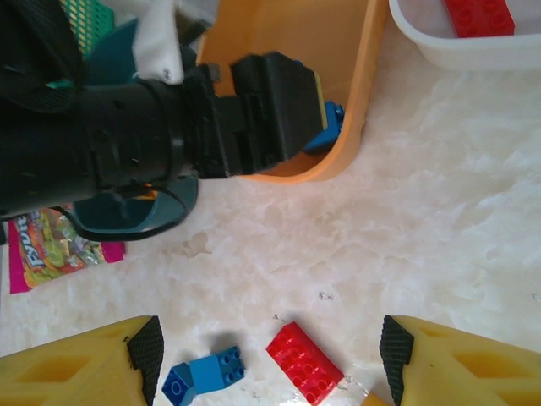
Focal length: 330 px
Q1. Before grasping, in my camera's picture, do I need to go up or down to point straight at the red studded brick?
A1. down

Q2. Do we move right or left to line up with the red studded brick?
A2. right

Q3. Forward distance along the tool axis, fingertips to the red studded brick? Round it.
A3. 0.13 m

